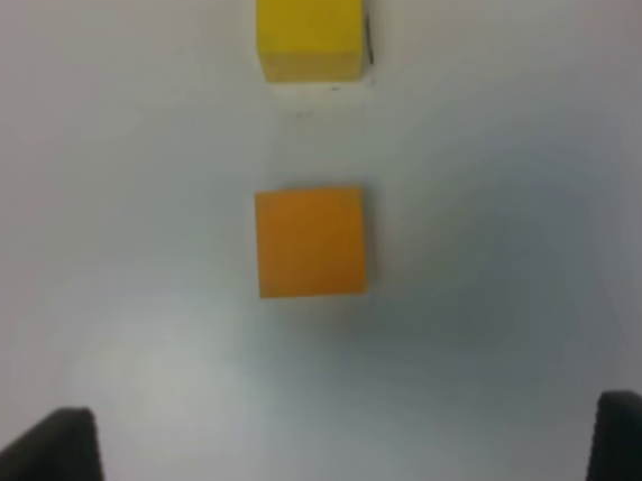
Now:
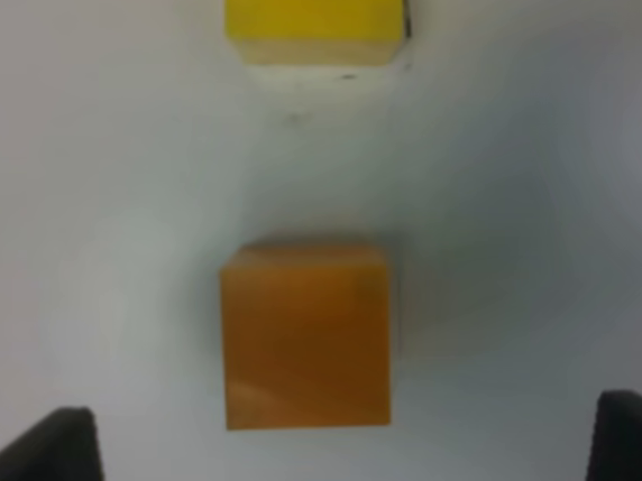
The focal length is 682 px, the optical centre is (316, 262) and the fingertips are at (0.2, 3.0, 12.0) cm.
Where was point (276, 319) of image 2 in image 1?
[292, 225]
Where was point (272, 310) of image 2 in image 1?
[289, 219]
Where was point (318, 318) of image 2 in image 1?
[318, 223]
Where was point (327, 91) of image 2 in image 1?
[320, 98]
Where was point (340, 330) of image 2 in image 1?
[333, 230]
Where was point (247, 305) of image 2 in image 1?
[273, 217]
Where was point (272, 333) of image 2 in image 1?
[289, 234]
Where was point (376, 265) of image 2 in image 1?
[355, 188]
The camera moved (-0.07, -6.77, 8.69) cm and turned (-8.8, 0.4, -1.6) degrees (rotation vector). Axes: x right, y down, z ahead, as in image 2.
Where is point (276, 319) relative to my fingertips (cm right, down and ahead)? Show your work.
Same point in image 1: (292, 225)
Lens distortion: small
Corrected for the turn = (292, 225) rotated by (8.8, -0.4, 1.6) degrees = (289, 117)
Shift in y = 117 - 319 = -202 px
Pixels from centre = 117 - 262 = -145 px
Depth = (focal length * move down - pixels from centre * move ahead) / shift = (682 * (-6.77) - (-145) * 8.69) / (-202) = (-4617.14 - (-1260.05)) / (-202) = -3357.09 / (-202) = 16.6 cm
Right of the camera = (x - centre x) * depth / focal length = (276 - 316) * 16.6 / 682 = -1.0 cm
Down from the camera = (y - centre y) * depth / focal length = (319 - 262) * 16.6 / 682 = 1.4 cm
Offset = (right, down, depth) - fingertips = (-1.0, 1.4, 16.6) - (0.2, 3.0, 12.0) = (-1.2, -1.6, 4.6) cm
Is that point where the fingertips would close? no
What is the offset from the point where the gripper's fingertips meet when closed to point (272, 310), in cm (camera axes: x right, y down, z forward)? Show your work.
Same point in image 1: (289, 219)
Lens distortion: small
Corrected for the turn = (289, 219) rotated by (8.8, -0.4, 1.6) degrees = (286, 111)
Shift in y = 111 - 310 = -199 px
Pixels from centre = 111 - 262 = -151 px
Depth = (focal length * move down - pixels from centre * move ahead) / shift = (682 * (-6.77) - (-151) * 8.69) / (-199) = (-4617.14 - (-1312.19)) / (-199) = -3304.95 / (-199) = 16.6 cm
Right of the camera = (x - centre x) * depth / focal length = (272 - 316) * 16.6 / 682 = -1.1 cm
Down from the camera = (y - centre y) * depth / focal length = (310 - 262) * 16.6 / 682 = 1.2 cm
Offset = (right, down, depth) - fingertips = (-1.1, 1.2, 16.6) - (0.2, 3.0, 12.0) = (-1.3, -1.8, 4.6) cm
Is that point where the fingertips would close? no
